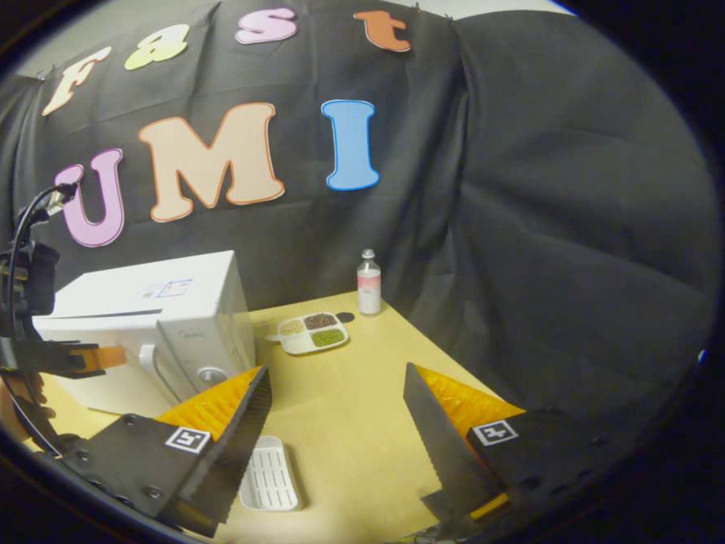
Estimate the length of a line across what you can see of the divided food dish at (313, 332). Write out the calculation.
True size ≈ 17.1 cm
Edge pixels: (273, 341), (344, 327)
Size in pixels = √((344 - 273)² + (341 - 327)²) = 72 px
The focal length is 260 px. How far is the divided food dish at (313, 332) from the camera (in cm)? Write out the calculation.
Depth = focal length · true size / size in pixels = 260 · 17.1 / 72 = 61.8 cm
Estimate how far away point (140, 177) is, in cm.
51.8
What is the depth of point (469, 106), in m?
0.670
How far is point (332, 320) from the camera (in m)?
0.637
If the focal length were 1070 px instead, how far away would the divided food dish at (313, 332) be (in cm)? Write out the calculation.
Depth = focal length · true size / size in pixels = 1070 · 17.1 / 72 = 254.1 cm
